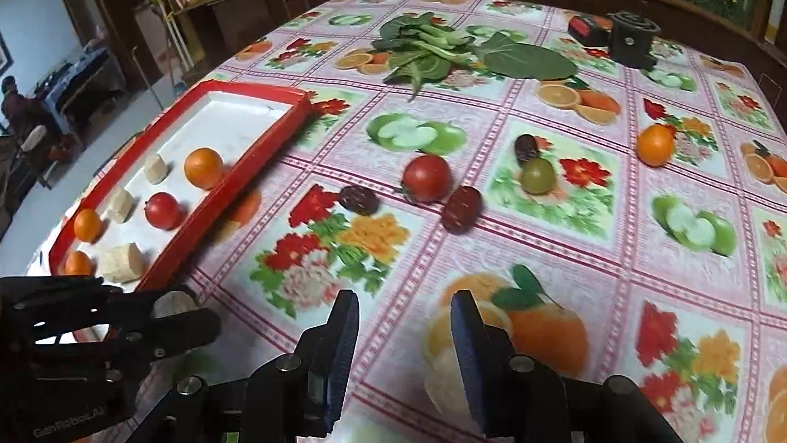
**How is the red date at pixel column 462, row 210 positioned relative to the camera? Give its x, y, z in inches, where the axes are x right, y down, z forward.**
(1.4, -0.1, 7.7)

